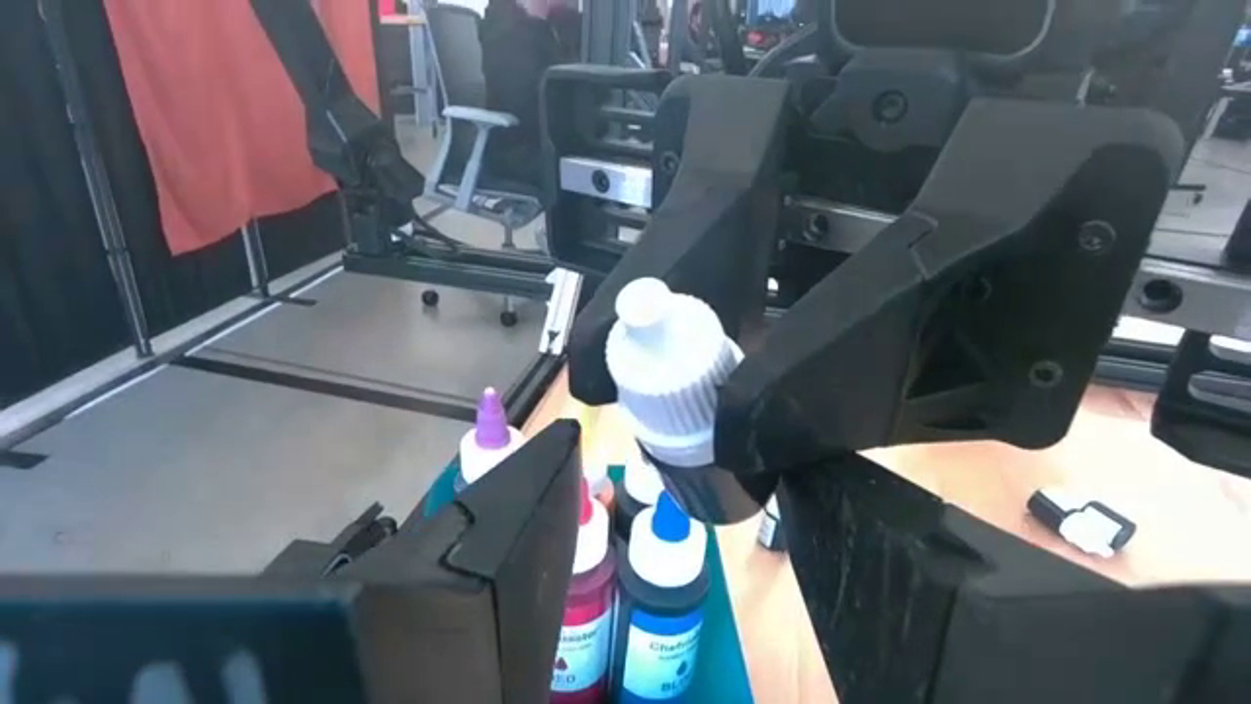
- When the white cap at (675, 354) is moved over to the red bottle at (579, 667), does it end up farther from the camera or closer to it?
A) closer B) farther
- B
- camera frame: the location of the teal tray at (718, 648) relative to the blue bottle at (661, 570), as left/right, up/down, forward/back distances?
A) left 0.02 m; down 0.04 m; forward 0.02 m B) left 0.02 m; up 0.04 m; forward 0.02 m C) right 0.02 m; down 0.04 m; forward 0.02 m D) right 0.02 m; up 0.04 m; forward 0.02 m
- C
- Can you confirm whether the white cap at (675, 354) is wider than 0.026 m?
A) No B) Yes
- A
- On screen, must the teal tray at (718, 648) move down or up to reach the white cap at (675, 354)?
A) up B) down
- A
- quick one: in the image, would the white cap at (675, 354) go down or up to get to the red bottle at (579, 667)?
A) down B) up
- A
